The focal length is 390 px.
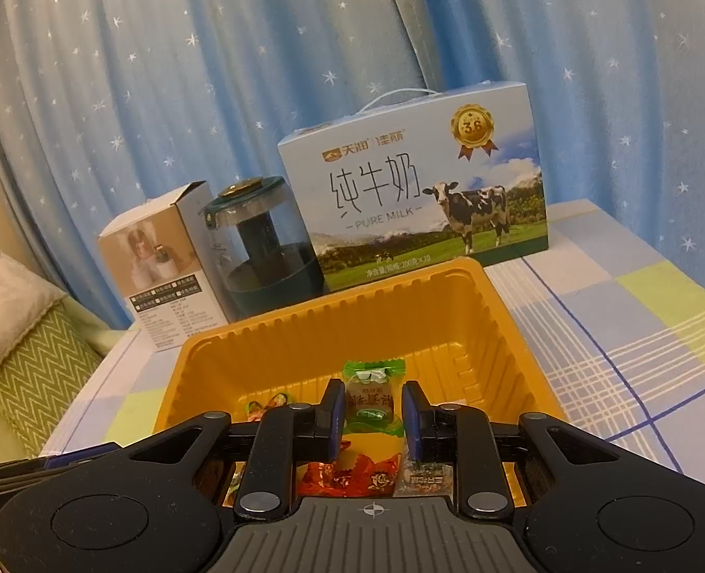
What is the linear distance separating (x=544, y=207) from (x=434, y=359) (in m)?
0.23

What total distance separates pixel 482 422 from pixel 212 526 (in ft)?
0.20

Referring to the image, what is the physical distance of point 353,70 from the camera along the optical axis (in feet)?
1.66

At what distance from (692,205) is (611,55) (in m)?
0.30

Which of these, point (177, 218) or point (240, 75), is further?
point (240, 75)

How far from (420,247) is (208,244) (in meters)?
0.26

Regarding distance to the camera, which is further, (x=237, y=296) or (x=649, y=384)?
(x=237, y=296)

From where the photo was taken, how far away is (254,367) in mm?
344

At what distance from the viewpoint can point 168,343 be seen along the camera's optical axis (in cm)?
49.5

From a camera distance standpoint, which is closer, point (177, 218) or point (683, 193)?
point (177, 218)

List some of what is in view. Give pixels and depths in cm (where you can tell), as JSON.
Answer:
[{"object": "green zigzag pillow", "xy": [27, 353]}, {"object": "orange plastic tray", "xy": [499, 312], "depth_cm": 25.5}, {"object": "green-wrapped candy", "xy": [372, 395], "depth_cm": 13.8}]

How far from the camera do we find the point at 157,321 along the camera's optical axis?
0.48 meters

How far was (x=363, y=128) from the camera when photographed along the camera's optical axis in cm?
37.4

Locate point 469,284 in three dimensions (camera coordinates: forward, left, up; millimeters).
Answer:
(296, -92, 2)

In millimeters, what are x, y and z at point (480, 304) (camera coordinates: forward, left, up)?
(277, -95, -13)

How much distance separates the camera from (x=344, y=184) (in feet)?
1.31

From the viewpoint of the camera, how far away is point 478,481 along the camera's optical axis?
0.06m

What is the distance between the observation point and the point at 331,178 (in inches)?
15.66
